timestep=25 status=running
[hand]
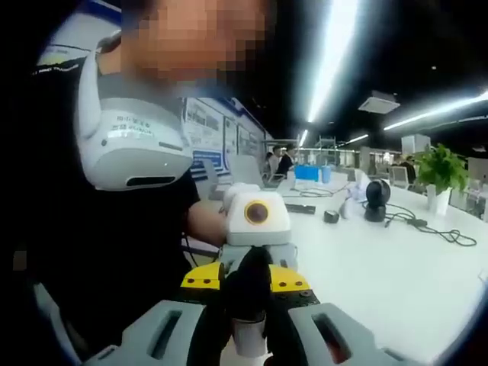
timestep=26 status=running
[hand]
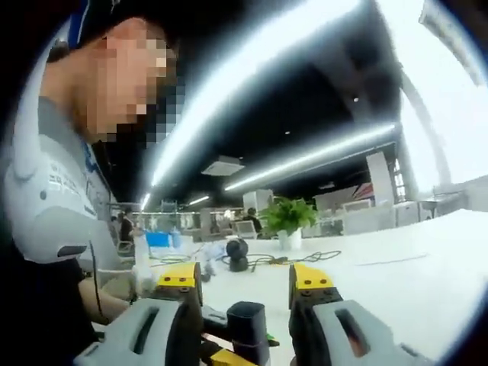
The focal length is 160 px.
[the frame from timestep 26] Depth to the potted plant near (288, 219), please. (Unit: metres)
0.90 meters
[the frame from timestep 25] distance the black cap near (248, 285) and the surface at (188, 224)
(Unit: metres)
0.29 meters
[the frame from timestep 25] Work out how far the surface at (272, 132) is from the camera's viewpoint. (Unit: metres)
5.34 meters
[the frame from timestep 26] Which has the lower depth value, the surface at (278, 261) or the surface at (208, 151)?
the surface at (278, 261)
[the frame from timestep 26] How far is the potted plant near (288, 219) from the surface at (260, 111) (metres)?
2.15 meters
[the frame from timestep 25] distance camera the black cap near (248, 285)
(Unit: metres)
0.09 meters
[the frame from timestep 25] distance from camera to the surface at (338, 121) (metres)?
4.17 meters
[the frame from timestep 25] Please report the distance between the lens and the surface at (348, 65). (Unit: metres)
1.73 meters
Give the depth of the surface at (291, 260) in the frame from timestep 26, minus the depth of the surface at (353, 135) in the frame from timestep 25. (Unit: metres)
-3.59 meters
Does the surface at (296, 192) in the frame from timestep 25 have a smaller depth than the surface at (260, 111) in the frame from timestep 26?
yes
